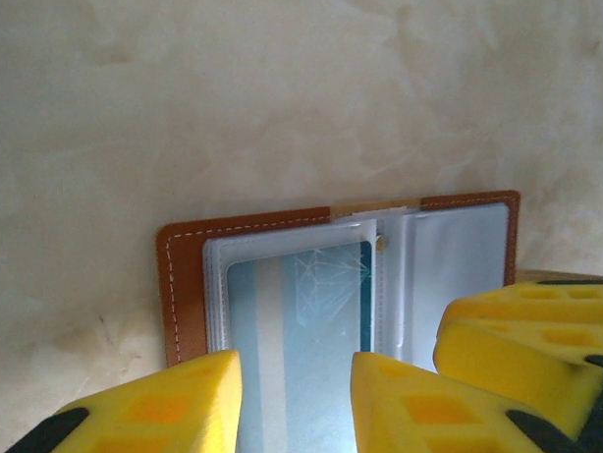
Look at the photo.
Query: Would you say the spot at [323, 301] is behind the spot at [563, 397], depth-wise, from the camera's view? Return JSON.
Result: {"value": true}
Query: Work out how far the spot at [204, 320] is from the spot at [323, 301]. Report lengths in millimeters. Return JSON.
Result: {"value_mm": 39}
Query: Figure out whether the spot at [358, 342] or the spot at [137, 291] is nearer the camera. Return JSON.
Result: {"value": "spot at [137, 291]"}
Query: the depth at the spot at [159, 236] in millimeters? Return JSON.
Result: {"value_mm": 109}
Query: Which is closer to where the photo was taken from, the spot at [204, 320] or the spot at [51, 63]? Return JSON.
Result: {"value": "spot at [51, 63]"}
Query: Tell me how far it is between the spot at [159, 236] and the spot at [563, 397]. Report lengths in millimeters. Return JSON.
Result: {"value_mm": 103}
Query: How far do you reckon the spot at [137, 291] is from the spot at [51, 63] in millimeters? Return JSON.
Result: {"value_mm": 62}
